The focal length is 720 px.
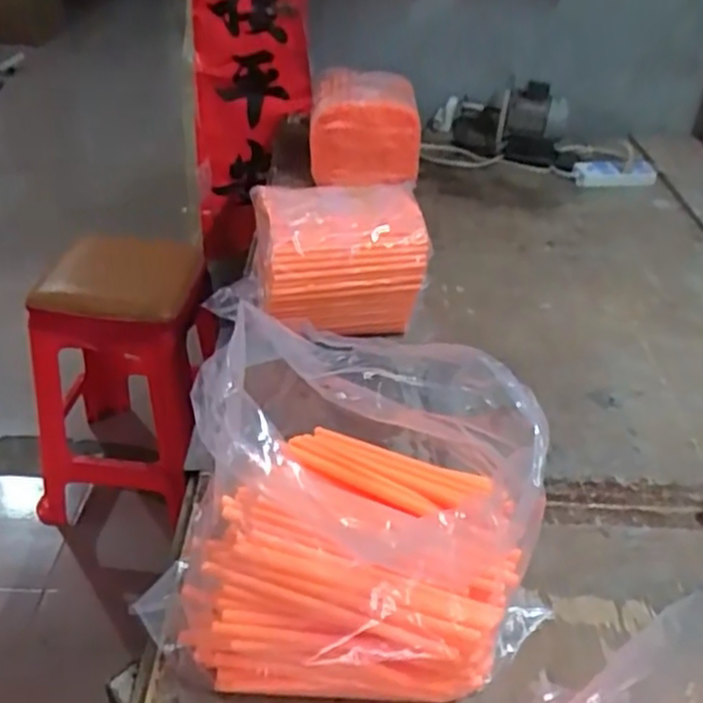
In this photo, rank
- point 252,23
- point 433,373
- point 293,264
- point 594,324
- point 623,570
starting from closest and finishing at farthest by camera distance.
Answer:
point 433,373
point 623,570
point 293,264
point 594,324
point 252,23

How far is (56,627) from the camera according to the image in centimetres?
150.7

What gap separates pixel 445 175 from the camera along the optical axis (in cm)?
147.6

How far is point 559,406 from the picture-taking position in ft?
3.021

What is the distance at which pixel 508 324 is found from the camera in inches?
42.49

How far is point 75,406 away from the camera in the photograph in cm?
179.0

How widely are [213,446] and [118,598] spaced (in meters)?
1.163

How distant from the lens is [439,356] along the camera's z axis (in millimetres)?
547

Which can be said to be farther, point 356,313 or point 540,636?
point 356,313

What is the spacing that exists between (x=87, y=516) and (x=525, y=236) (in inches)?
46.27

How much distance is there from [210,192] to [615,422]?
50.22 inches

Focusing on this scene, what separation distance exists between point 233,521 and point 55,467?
1.132 metres

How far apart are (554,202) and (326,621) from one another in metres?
1.050

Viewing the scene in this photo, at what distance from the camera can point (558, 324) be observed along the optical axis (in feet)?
3.561

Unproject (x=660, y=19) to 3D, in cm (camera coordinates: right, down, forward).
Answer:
(60.1, -64.5, 140.7)

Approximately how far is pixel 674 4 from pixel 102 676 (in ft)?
5.623

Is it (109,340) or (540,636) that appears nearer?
(540,636)

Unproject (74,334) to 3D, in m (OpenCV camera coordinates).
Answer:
(-0.554, -0.034, 1.460)

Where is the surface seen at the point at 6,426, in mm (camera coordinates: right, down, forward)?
(-930, 203, 1965)

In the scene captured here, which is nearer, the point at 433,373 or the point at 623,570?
the point at 433,373

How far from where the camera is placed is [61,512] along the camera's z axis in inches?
65.95

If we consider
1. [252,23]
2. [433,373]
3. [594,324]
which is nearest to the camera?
[433,373]

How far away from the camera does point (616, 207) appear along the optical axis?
4.533 ft
